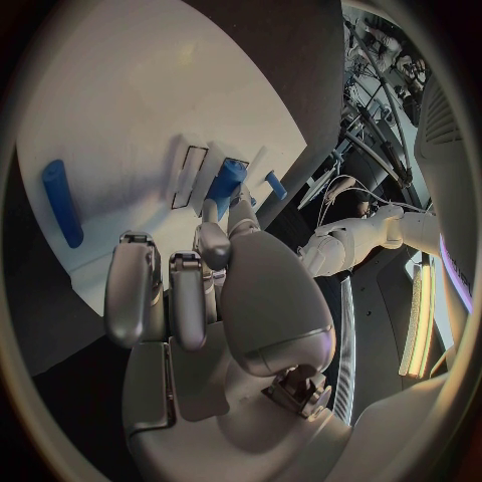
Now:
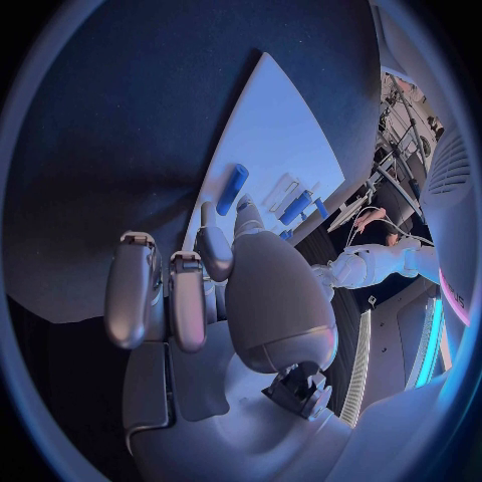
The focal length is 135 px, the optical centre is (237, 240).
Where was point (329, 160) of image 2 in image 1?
[273, 108]
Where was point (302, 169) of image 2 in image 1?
[216, 124]
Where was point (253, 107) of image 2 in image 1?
out of view
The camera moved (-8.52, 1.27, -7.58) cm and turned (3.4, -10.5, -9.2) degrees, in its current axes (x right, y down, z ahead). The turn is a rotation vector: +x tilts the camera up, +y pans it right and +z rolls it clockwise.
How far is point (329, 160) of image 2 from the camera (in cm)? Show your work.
In image 1: (273, 108)
Lens distortion: too large to triangulate
Estimated depth ≈ 19.3 cm
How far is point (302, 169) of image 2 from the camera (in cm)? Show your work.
In image 1: (216, 124)
Lens distortion: too large to triangulate
Estimated depth ≈ 17.9 cm
